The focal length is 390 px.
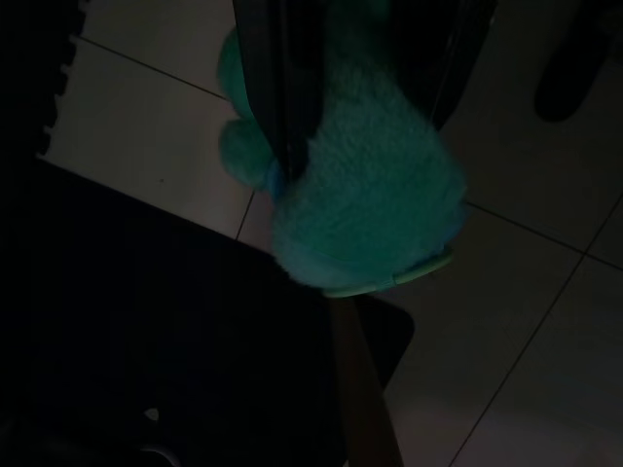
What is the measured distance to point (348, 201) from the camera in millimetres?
74

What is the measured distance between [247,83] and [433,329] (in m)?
0.762

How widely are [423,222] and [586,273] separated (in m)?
0.789

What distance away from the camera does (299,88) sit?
2.70 inches

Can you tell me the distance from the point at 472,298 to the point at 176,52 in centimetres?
68.9

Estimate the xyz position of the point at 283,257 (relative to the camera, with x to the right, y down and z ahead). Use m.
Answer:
(-0.007, 0.004, 0.088)

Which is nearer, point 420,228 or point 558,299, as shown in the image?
point 420,228

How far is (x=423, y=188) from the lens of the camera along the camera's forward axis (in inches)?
2.97

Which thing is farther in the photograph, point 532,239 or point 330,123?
point 532,239

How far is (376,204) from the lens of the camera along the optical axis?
74 mm

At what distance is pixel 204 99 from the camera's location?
0.658m

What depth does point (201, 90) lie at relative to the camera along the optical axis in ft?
2.147

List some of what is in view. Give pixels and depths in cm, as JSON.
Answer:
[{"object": "teal fluffy keychain", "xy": [365, 195], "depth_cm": 7.3}]

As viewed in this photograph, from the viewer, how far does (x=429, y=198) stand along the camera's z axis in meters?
0.077

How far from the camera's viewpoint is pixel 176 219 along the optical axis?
0.720 metres

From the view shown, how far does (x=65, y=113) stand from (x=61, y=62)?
84mm

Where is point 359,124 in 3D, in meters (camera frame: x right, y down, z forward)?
(0.008, -0.020, 0.068)

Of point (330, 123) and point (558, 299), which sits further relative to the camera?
point (558, 299)
